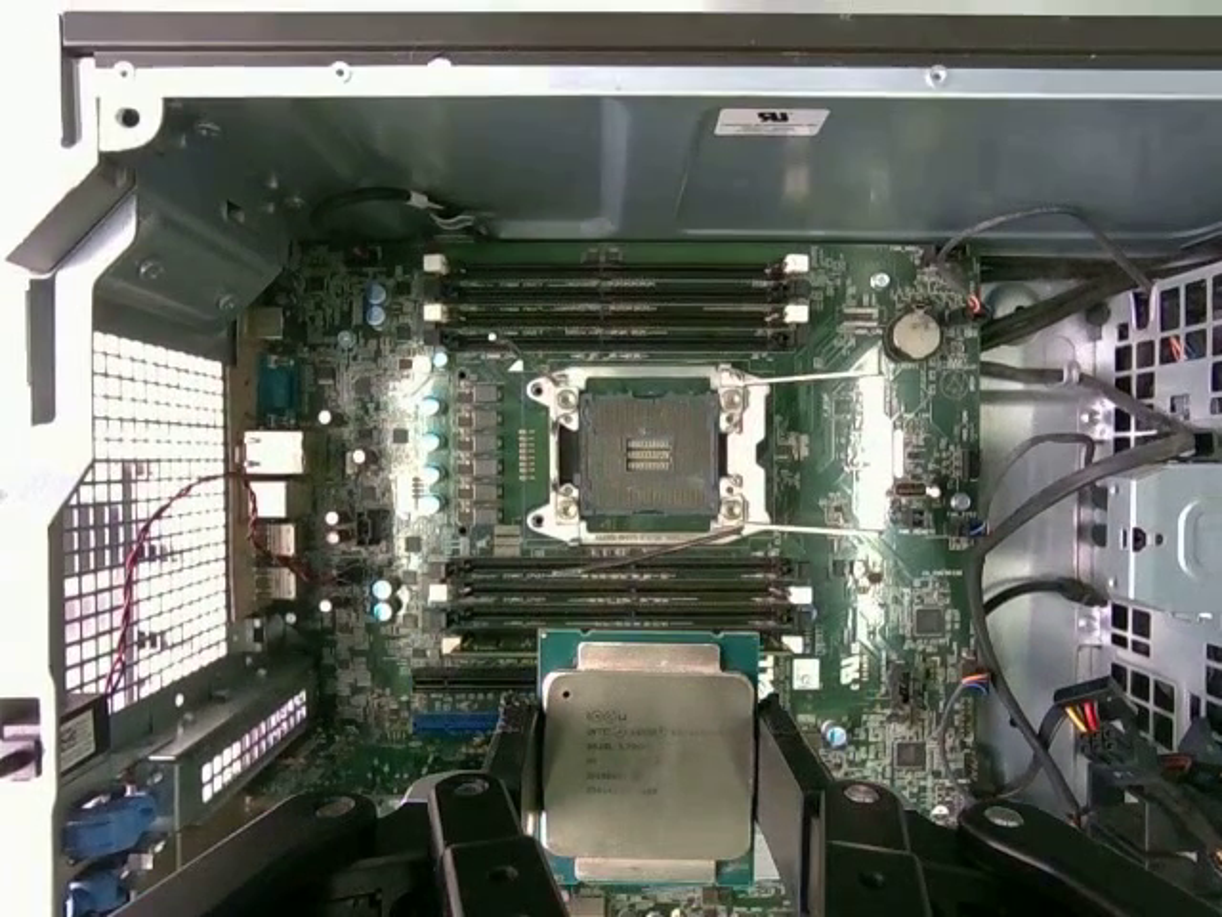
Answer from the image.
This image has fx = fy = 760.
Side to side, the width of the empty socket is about 2 inches.
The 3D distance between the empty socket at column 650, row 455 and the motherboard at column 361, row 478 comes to 5 inches.
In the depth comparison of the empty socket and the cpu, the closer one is the cpu.
